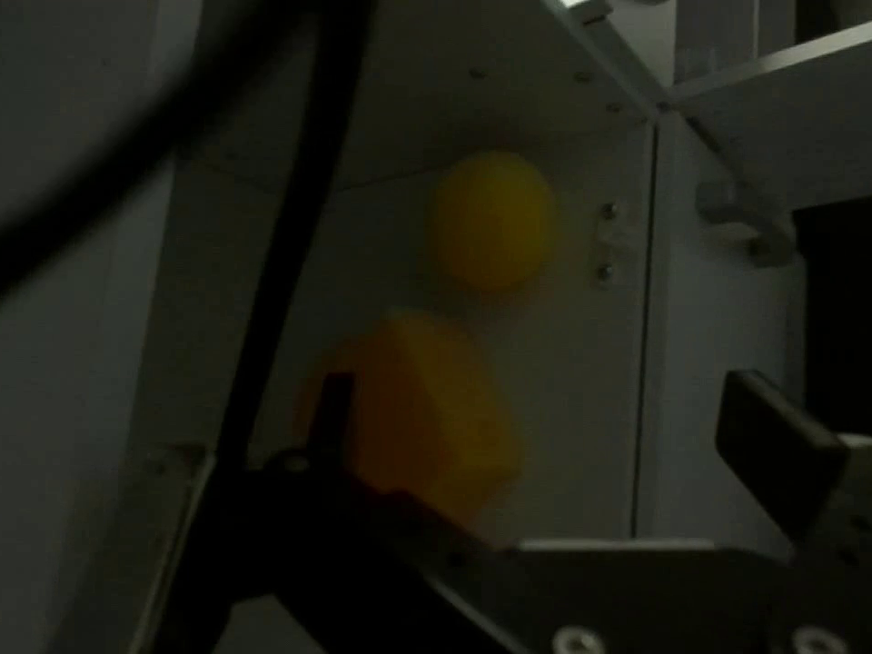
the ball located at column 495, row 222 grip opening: 6.7 centimeters.
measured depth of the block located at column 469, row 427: 31.9 centimeters.
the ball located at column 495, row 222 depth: 32.7 centimeters.
